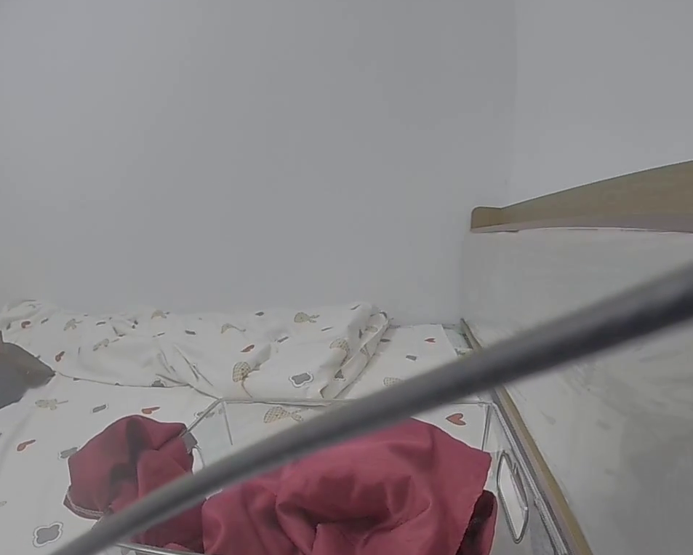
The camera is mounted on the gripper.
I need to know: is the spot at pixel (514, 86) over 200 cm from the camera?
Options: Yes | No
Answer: No
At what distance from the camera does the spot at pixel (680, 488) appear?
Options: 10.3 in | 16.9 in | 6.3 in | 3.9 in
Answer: 6.3 in
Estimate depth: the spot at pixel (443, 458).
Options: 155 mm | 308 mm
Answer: 308 mm
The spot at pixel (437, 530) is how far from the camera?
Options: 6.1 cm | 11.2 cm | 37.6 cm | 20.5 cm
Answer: 20.5 cm
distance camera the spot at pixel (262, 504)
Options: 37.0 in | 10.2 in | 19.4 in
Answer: 10.2 in
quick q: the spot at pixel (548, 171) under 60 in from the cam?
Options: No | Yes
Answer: Yes
